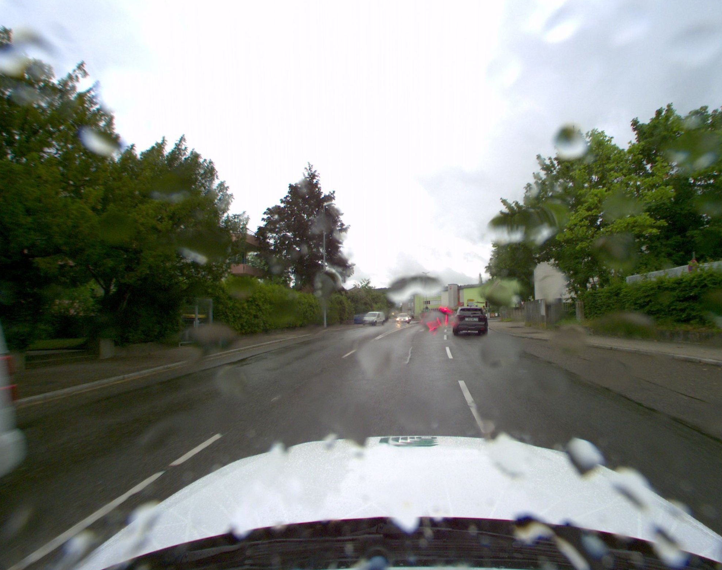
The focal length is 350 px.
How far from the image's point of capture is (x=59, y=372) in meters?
3.42

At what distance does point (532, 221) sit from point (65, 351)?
918 inches

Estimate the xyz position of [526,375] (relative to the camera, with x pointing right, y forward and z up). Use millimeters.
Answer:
(3559, 7121, -1910)

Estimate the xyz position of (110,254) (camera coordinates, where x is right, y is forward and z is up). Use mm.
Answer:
(-6411, 10078, 736)

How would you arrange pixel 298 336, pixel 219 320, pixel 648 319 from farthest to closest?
1. pixel 298 336
2. pixel 219 320
3. pixel 648 319

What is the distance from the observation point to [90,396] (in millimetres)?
3416

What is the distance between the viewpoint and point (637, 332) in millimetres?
11688

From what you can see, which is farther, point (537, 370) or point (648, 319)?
point (648, 319)

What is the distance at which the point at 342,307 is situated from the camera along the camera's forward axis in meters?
39.8

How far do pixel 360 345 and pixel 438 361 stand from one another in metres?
5.09

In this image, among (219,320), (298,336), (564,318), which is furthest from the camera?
(298,336)

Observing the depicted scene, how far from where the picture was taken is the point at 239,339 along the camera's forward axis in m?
19.7

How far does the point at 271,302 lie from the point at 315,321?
7734 mm

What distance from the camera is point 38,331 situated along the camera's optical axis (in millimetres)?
3298

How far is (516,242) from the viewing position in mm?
22165

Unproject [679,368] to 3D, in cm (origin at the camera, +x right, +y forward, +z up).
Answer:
(695, 685, -179)

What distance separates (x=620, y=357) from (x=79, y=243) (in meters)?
14.0

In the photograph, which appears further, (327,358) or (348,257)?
(348,257)

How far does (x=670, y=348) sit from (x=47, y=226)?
51.3 ft

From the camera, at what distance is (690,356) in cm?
771

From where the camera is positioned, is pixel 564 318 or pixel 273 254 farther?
pixel 273 254

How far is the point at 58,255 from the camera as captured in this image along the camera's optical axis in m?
8.89

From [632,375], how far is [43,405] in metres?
8.92
